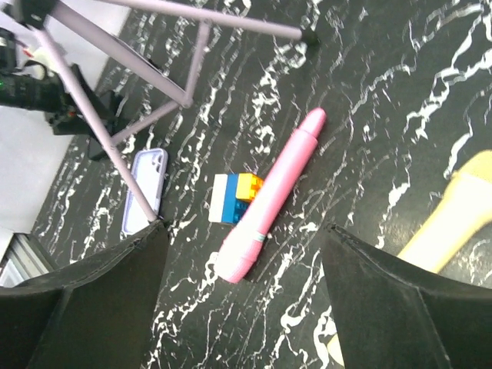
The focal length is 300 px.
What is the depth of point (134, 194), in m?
0.431
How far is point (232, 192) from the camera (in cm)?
38.9
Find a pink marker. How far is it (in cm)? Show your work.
Location: (241, 246)
Opposite edges: (224, 279), (314, 109)
Size in the image = √((314 − 224)² + (279 − 109)²) = 192 px
Actual size ≈ 23.0 cm
Distance = focal length × actual size ÷ size in the image = 300 × 23.0 ÷ 192 = 35.9 cm
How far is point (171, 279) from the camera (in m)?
0.449
